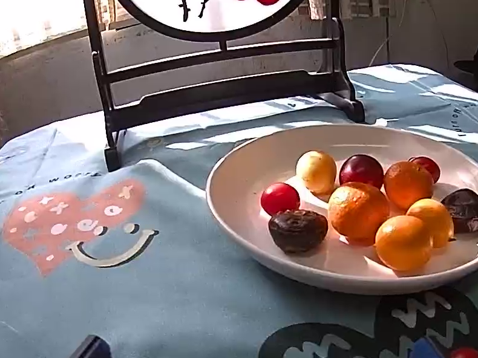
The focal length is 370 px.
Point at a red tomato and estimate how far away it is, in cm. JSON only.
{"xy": [281, 196], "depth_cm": 28.7}
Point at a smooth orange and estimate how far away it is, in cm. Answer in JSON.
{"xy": [405, 242], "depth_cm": 22.3}
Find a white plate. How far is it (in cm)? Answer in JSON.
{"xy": [240, 215], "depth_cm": 30.1}
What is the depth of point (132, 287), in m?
0.26
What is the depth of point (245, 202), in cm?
32.1
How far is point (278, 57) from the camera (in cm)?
107.9
